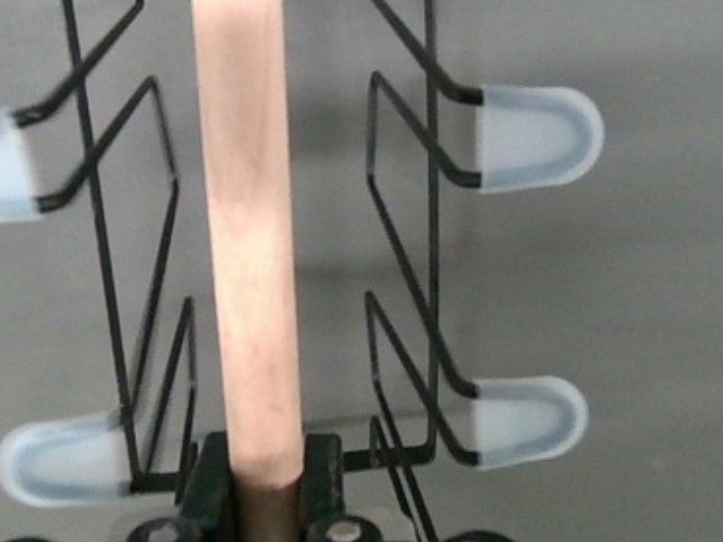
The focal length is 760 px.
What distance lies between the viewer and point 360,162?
34.9 cm

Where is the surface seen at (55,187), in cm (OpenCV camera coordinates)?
(-14.0, -3.8, 34.0)

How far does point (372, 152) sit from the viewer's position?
34.8cm

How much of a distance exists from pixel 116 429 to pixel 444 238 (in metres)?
0.233

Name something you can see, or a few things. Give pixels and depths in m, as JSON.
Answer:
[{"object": "rod", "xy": [244, 175], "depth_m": 0.109}]

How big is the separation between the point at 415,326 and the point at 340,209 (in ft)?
0.235

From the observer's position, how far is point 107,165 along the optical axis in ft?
1.118

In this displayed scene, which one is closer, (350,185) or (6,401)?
(350,185)

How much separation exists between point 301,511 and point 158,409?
0.868ft

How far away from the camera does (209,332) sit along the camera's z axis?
0.376m

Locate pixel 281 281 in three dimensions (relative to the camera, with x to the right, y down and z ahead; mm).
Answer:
(-12, 2, 118)

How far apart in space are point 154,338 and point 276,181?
28.3 cm

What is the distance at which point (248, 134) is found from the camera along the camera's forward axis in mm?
107

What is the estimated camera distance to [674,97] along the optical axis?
0.348 metres

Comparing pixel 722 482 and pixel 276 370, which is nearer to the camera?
pixel 276 370

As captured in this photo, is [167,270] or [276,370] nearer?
[276,370]

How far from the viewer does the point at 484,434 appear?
0.516 ft

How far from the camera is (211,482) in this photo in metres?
0.140
